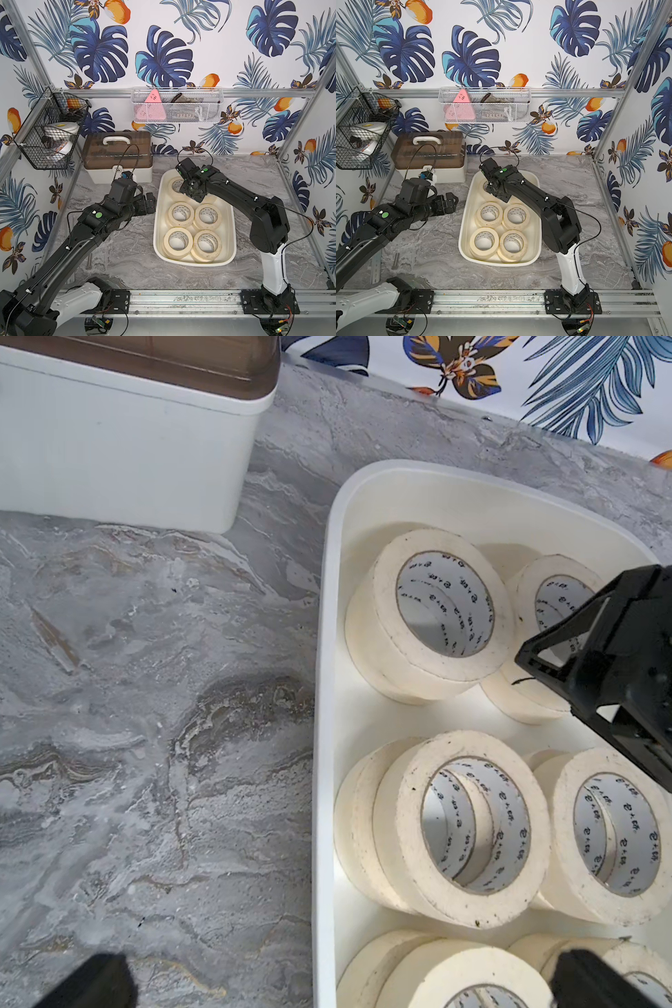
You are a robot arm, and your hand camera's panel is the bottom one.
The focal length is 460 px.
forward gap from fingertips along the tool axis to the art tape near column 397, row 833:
15.4 cm
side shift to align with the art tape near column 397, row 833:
3.2 cm to the right
